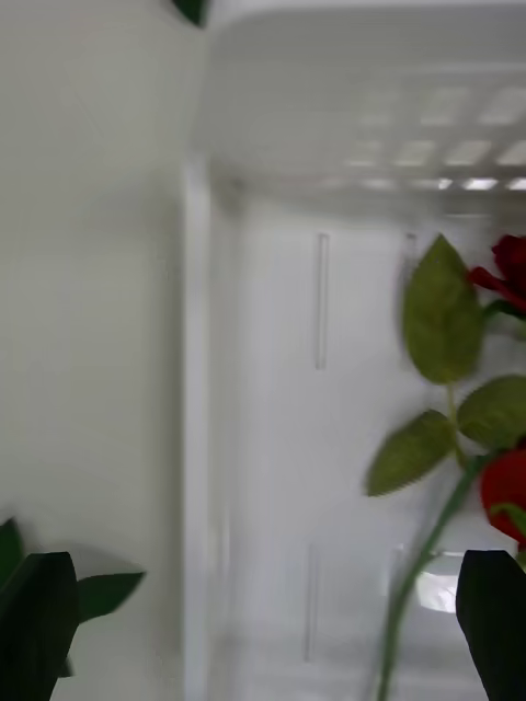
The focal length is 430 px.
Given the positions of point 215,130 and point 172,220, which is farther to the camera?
point 172,220

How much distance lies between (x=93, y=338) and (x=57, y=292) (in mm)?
36

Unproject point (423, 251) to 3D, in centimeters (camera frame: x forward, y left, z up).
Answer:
(23.6, -9.1, 5.5)

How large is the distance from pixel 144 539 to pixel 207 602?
65 mm

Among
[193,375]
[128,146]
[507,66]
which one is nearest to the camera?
[507,66]

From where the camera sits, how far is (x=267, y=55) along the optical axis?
142 mm

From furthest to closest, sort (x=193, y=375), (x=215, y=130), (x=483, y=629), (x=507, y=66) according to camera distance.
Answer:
(x=193, y=375) → (x=215, y=130) → (x=507, y=66) → (x=483, y=629)

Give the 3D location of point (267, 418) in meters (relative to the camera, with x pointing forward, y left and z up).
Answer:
(0.255, -0.006, -0.040)

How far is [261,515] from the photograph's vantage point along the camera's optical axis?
259mm

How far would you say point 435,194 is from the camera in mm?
229

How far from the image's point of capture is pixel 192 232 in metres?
0.214

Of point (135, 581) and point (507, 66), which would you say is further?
point (135, 581)

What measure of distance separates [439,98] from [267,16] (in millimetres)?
71

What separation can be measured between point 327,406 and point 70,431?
6.30 inches

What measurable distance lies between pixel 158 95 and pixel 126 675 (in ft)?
1.197

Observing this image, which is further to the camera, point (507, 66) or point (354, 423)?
point (354, 423)

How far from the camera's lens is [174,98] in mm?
250

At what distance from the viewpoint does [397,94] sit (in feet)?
0.517

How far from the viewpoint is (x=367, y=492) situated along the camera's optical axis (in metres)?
0.247

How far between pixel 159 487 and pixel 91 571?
74mm

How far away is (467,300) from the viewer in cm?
23.4

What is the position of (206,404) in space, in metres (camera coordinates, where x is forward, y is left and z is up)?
(0.221, 0.026, -0.027)

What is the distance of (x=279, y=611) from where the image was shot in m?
0.260
